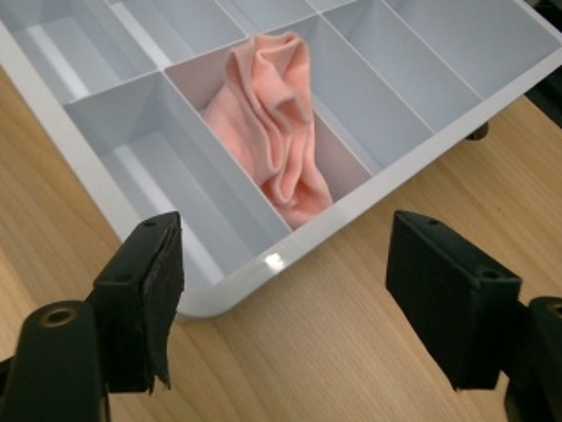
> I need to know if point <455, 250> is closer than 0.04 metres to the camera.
no
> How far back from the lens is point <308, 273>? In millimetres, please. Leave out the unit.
225
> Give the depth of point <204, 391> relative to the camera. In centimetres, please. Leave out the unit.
18.2
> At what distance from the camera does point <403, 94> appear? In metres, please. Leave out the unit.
0.295
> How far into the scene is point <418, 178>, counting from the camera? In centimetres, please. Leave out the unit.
28.4
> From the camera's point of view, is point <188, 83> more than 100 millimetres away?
yes
